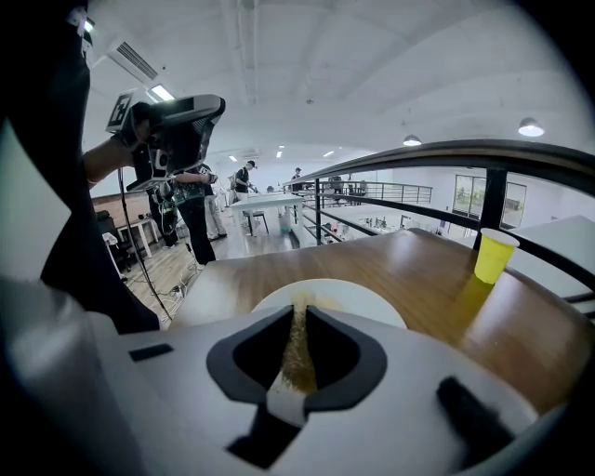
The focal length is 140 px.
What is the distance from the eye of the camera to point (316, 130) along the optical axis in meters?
3.64

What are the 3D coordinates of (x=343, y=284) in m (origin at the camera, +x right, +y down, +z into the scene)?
(0.057, 0.061, 0.175)

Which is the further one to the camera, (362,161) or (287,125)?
(287,125)

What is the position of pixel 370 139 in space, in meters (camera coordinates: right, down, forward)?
(2.425, -3.391, 3.966)

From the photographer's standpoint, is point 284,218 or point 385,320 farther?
point 284,218

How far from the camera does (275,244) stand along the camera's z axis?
8.153 feet

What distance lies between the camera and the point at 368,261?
0.24 metres

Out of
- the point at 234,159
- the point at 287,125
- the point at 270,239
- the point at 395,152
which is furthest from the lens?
the point at 234,159

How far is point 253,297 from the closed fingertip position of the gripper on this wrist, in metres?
0.10

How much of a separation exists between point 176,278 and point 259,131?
4.14 metres

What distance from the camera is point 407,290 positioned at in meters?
0.16

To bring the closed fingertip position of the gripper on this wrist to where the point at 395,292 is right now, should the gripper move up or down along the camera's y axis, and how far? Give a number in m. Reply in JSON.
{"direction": "down", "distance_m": 0.022}

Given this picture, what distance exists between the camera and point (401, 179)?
16.847ft

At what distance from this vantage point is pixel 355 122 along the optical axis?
11.683 ft

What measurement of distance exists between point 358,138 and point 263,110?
3115 millimetres

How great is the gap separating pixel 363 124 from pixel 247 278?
551.5 centimetres

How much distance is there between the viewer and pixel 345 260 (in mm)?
254

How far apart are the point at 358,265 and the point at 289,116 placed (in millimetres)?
4695

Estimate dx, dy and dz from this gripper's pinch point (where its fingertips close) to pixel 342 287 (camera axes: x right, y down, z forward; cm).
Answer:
(6.2, 1.2, 6.6)

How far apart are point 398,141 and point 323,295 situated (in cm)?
646.3

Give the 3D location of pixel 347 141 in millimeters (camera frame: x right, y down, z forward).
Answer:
(1546, -3173, 3966)

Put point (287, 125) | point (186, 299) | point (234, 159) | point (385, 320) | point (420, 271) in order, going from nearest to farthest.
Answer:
point (385, 320) < point (186, 299) < point (420, 271) < point (287, 125) < point (234, 159)

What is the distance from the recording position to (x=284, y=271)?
0.23 metres

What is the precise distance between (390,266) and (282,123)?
15.313 feet

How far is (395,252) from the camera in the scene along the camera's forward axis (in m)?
0.26

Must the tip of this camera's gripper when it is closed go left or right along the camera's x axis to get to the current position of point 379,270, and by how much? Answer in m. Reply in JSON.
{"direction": "right", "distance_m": 0.142}

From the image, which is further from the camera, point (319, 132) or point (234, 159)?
point (234, 159)
